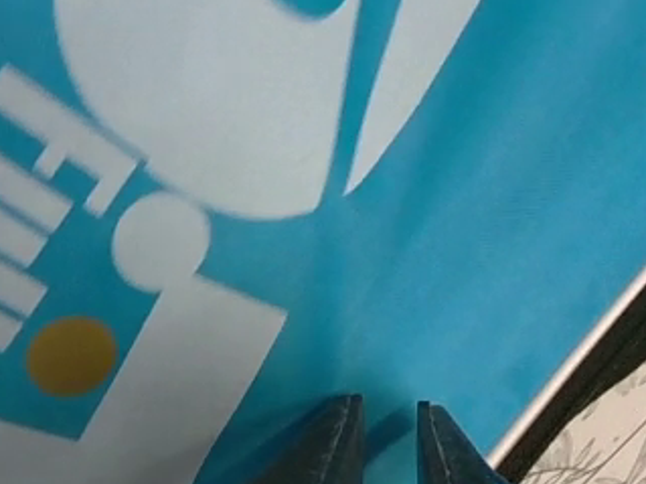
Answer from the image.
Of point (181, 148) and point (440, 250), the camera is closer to point (181, 148).
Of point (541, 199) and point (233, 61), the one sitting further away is point (541, 199).
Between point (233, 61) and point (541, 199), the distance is 7 cm.
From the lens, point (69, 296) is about 11 cm away.
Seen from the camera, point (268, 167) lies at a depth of 12 cm.
